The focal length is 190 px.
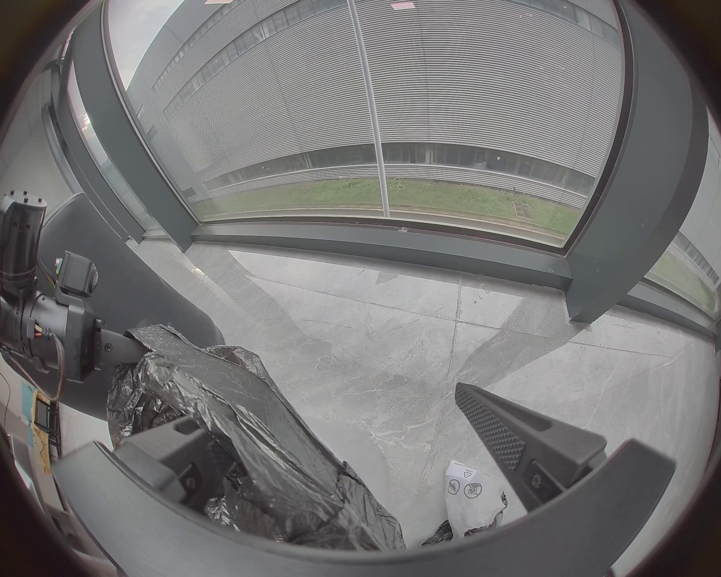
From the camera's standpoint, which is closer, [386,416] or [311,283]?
[386,416]

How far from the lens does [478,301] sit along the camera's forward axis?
1.156ft

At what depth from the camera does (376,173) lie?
1.269 ft

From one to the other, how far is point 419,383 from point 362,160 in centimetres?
45.1

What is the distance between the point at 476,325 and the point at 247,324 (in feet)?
1.66

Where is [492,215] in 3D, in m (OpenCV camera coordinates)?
(0.291, -0.164, 0.359)

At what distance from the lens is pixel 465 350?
308mm

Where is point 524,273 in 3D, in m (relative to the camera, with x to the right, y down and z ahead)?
(0.346, -0.035, 0.329)

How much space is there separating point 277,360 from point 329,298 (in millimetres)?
174

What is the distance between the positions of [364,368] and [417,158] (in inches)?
16.25

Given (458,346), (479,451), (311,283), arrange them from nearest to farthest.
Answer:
(479,451), (458,346), (311,283)

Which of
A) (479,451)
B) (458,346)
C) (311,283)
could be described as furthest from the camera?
(311,283)

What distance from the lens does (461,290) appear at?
1.230 feet

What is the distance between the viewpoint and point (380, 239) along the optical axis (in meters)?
0.44

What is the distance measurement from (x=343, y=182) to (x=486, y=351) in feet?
1.54

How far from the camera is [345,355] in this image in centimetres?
34.8

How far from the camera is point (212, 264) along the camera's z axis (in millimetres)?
612

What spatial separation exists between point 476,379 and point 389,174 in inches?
17.03

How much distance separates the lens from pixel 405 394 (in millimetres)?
290

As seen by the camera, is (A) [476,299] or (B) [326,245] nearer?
(A) [476,299]

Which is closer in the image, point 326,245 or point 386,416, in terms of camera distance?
point 386,416

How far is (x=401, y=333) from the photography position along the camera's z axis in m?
0.35

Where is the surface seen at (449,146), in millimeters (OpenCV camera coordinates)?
(167, -266, 290)
